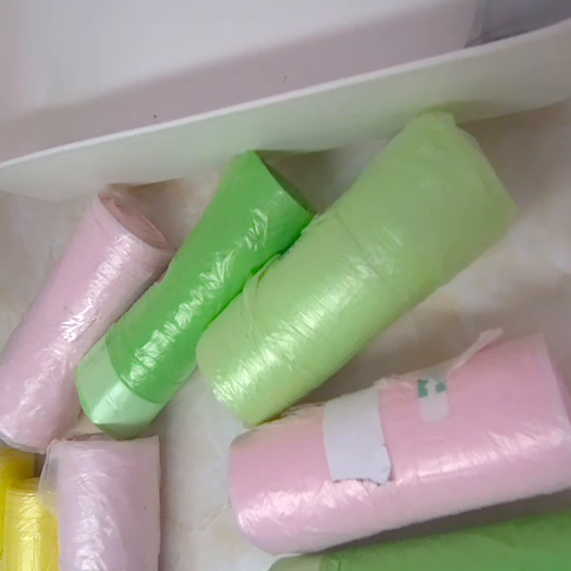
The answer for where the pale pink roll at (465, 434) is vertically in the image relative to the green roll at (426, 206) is down.
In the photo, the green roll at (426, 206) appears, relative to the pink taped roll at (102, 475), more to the right.
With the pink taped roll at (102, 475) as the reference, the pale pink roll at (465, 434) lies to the right in the picture.
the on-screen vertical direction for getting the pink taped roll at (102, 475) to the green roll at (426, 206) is up
